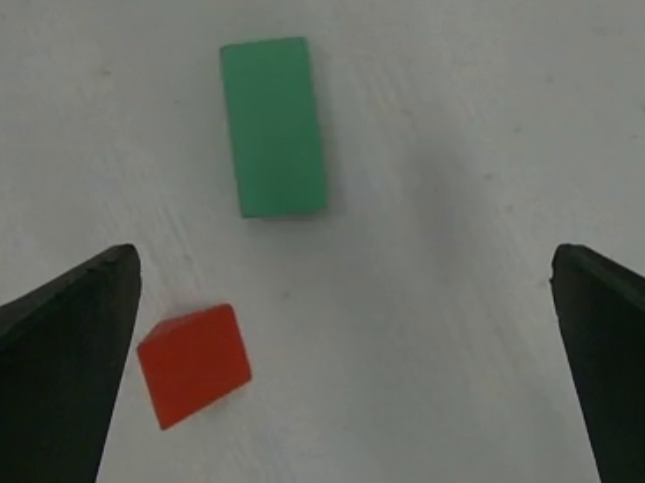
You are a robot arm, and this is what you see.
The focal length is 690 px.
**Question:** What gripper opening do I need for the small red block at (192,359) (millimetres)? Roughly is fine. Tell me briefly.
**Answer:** I'd say 35mm.

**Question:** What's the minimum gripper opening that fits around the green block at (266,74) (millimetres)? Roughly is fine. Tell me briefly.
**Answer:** Close to 29mm.

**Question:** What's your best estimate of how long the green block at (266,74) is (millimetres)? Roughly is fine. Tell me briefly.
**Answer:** Approximately 59mm.

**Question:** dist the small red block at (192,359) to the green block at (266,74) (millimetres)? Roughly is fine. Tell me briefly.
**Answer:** Close to 99mm.

